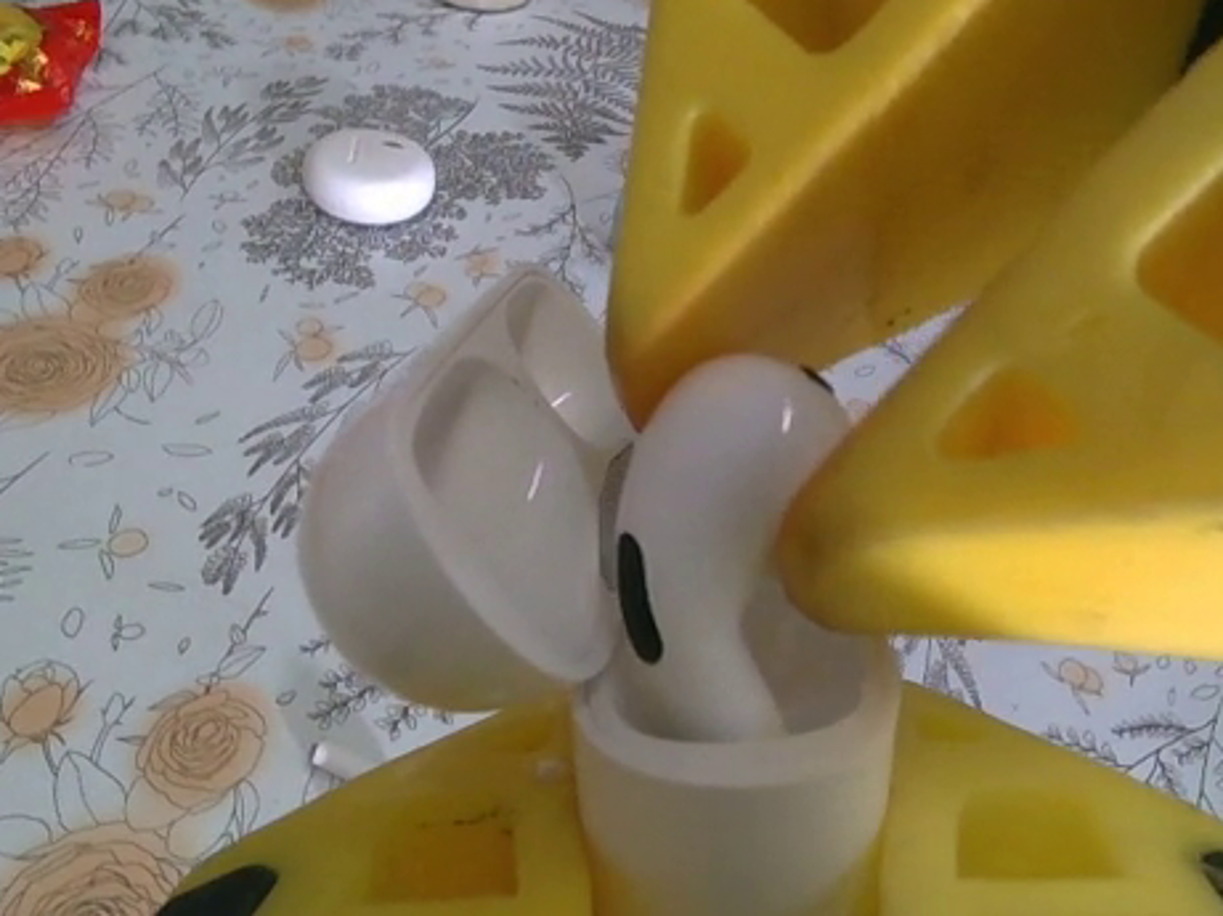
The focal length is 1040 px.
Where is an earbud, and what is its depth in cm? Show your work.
Pixel: (746, 428)
Edge pixels: (676, 735), (756, 356)
Apparent size = √((756 - 676)² + (735 - 356)²) = 387 px
True size ≈ 2.3 cm
Depth = focal length × true size / apparent size = 1040 × 2.3 / 387 = 6.2 cm
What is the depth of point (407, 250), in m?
0.392
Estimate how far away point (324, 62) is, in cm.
48.2
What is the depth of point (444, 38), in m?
0.524
